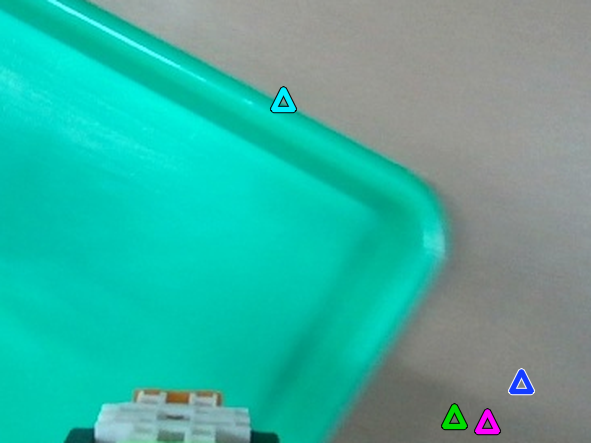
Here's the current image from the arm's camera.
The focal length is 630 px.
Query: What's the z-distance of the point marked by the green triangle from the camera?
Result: It's roughly 28.5cm from the lens.
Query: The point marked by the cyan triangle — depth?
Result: Roughly 26.2cm from the viewpoint.
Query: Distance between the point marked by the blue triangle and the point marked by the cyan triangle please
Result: Somewhere around 15.7cm.
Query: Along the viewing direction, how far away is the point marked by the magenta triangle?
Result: 28.4cm, roughly.
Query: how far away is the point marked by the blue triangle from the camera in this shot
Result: Somewhere near 28.0cm.
